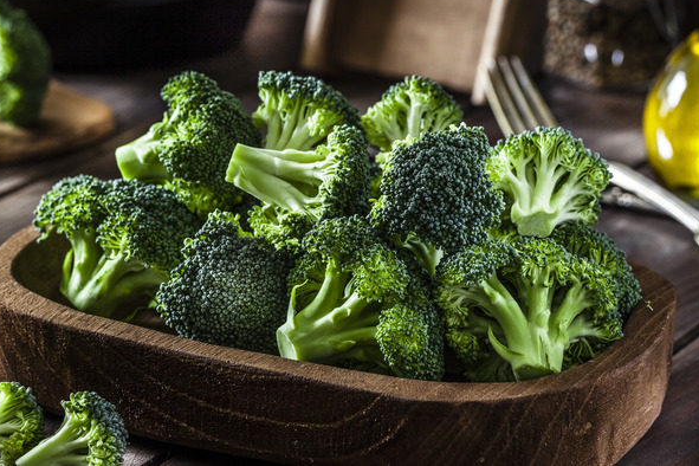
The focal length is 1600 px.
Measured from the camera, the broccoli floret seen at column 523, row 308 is 0.551 m away.
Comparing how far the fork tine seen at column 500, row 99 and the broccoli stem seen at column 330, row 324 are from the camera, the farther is the fork tine.
